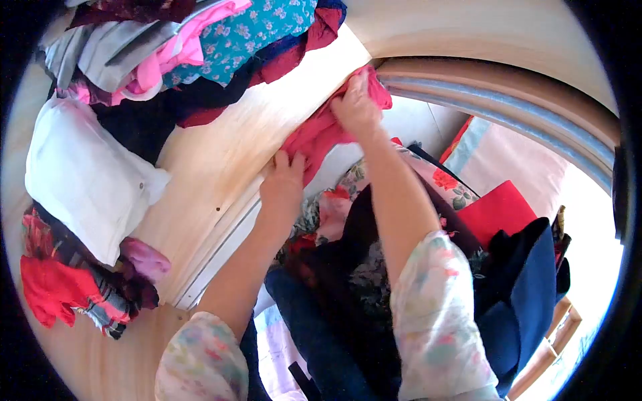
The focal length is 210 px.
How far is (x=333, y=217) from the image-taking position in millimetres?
555

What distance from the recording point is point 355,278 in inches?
14.50

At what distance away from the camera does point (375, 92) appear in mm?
362

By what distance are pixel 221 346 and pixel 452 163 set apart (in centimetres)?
69.2

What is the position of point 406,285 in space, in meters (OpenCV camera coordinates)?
(0.088, 0.088, 0.168)

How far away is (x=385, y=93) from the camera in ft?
1.230

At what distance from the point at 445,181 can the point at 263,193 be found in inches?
15.82

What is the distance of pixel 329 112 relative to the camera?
342 mm

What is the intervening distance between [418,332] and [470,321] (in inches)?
2.13

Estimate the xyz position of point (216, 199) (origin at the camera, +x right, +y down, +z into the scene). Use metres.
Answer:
(-0.186, 0.013, 0.359)

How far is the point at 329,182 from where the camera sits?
23.48 inches

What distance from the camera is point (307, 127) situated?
1.135 feet

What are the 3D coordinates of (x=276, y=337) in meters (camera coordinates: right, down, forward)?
(-0.136, 0.523, 0.605)

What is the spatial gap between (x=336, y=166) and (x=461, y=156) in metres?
0.399

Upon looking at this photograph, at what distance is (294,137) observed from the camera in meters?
0.346

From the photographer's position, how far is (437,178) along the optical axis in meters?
0.427
